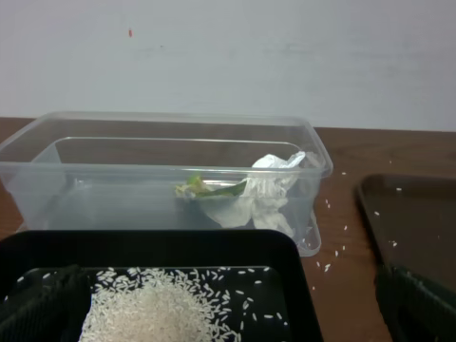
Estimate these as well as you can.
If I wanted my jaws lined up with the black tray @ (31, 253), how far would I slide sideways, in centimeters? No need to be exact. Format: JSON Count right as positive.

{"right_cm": -19}

